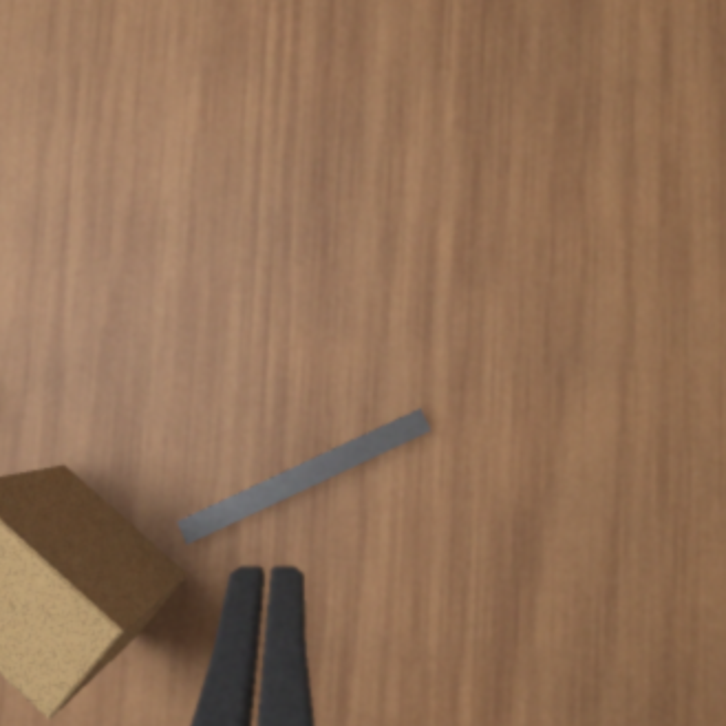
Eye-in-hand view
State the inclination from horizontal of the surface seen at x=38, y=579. 1°
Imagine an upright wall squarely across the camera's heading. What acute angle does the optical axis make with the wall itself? 3°
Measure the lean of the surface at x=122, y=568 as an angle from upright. 0°
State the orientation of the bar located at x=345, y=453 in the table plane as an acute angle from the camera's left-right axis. 25°
